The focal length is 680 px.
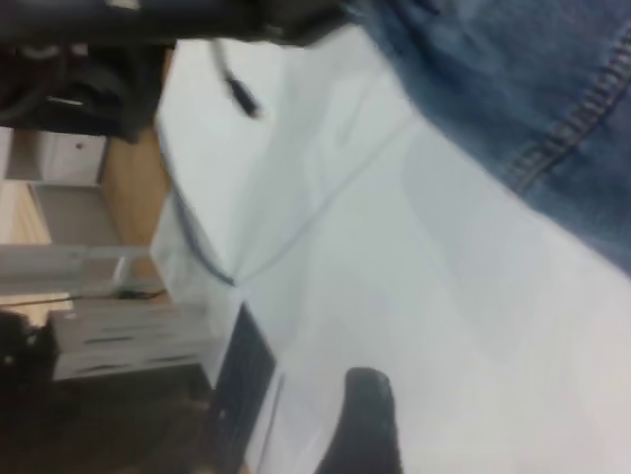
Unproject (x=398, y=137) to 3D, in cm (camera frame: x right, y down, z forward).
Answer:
(5.2, -6.2, 43.1)

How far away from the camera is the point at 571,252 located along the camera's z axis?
0.330m

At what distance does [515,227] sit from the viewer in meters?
0.357

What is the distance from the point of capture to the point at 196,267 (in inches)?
51.63

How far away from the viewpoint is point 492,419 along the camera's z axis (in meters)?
0.362

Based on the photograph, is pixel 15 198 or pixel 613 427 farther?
pixel 15 198

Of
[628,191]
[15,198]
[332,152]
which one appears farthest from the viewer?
[15,198]

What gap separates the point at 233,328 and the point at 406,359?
820mm

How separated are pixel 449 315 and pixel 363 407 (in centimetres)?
29.1

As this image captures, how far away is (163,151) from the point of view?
72.5 cm

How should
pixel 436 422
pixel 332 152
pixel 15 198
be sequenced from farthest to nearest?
1. pixel 15 198
2. pixel 332 152
3. pixel 436 422

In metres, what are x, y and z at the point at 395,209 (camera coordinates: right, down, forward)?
(0.050, -0.017, 0.431)

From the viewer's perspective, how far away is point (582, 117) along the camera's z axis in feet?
0.965

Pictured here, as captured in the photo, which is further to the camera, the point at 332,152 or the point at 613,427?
the point at 332,152

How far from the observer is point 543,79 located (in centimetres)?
30.3

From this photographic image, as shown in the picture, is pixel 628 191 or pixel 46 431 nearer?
pixel 628 191

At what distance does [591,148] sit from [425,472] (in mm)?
209

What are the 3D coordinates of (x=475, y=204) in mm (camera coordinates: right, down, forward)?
(88, -18, 379)

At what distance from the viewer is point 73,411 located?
1.104 metres

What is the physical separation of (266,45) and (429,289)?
0.880ft

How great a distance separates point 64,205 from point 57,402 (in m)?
1.878

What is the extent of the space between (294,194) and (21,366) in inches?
29.67

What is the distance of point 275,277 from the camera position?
0.541 meters
